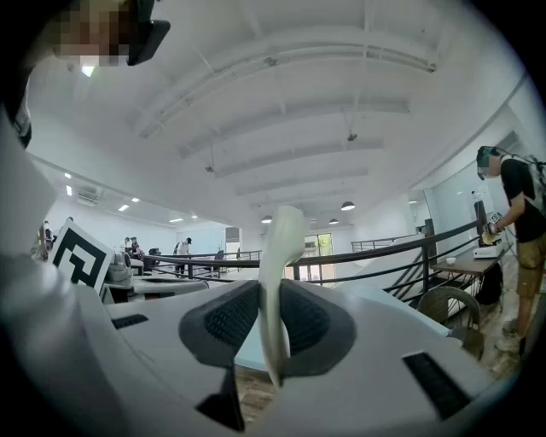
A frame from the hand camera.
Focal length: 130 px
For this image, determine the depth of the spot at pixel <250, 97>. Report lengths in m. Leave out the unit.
1.91

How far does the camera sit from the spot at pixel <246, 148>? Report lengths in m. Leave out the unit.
3.37

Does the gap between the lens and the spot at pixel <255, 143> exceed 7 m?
no

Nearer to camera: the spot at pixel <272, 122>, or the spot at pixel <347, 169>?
spot at pixel <272, 122>

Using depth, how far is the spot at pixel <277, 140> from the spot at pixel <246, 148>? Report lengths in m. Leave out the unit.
0.92

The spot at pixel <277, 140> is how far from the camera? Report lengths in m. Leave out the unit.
3.17

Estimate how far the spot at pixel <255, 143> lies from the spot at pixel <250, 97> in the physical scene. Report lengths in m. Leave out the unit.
1.36

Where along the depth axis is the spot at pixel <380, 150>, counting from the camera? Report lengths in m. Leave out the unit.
3.15

